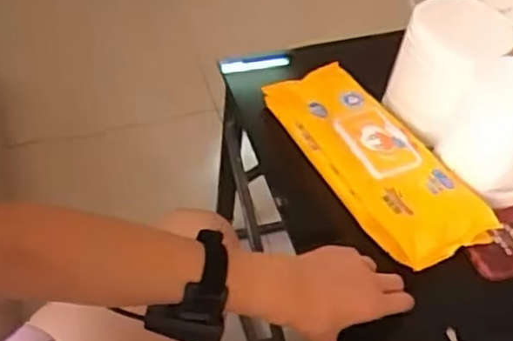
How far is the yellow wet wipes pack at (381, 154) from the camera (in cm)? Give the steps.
Edges: (274, 82), (454, 254)
True span ~ 28.0 cm
Span in the image = sqrt((454 - 274)**2 + (254 - 82)**2) = 249 px
Focal length ~ 660 px
Distance from the camera = focal length * true span / span in the image = 660 * 28.0 / 249 = 74.2 cm
